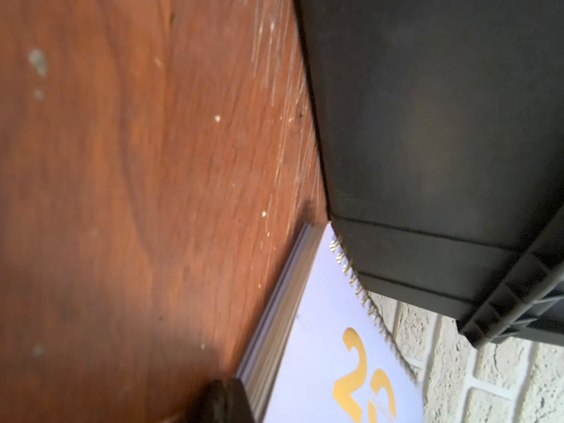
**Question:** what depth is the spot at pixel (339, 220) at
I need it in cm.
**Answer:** 18.9 cm

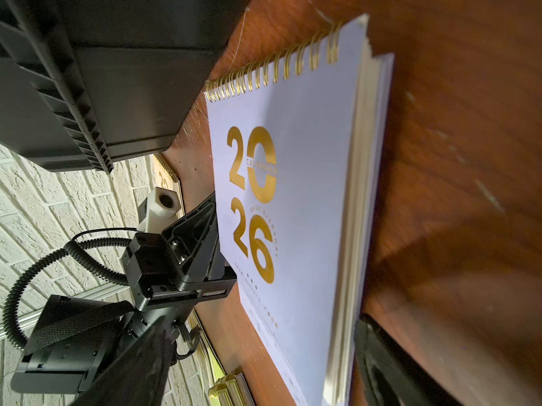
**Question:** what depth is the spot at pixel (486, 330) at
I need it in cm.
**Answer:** 7.2 cm

